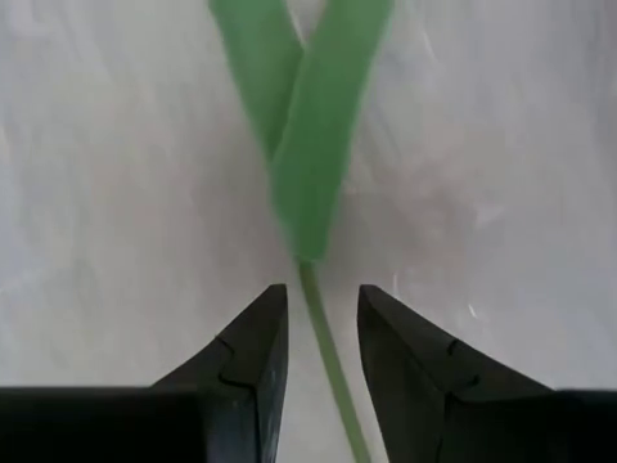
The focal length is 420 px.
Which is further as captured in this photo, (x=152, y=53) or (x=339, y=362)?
(x=339, y=362)

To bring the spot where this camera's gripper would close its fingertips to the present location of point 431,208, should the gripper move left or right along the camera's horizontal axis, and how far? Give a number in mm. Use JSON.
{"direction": "right", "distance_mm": 30}

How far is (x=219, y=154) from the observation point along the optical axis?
0.111m

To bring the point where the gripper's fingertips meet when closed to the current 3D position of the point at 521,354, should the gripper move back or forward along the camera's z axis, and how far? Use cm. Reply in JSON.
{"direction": "forward", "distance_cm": 2.1}

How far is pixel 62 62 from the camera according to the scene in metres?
0.105

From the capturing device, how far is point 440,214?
4.64 inches

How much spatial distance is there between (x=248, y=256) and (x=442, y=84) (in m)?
0.070

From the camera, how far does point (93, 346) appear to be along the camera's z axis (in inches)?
4.71

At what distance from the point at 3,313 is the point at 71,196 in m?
0.042

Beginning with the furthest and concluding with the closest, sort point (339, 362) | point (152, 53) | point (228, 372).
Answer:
point (339, 362) → point (152, 53) → point (228, 372)

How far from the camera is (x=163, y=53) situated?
106mm

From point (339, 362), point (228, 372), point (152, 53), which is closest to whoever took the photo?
point (228, 372)

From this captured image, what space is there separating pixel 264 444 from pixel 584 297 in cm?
10.9

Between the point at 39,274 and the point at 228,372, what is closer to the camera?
the point at 228,372

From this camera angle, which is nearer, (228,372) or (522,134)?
(228,372)

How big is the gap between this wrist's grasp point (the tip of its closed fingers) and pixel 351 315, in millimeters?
17

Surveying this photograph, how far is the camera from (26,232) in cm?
11.2

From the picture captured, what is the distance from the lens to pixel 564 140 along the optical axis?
0.120 m

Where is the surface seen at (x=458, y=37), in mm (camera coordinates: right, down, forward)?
(39, -50, 111)

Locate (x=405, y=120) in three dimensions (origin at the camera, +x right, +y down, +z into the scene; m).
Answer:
(0.026, -0.030, 0.112)

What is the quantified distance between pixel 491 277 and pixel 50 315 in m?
0.129

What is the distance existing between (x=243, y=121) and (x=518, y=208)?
81 mm

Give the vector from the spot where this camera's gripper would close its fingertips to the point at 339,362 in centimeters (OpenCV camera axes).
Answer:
(0.5, 2.0, 1.7)

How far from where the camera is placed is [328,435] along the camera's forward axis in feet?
0.432

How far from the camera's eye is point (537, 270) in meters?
0.126

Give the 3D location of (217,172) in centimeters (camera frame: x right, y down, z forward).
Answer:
(-2.5, -1.6, 11.2)

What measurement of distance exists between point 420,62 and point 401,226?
0.143 ft
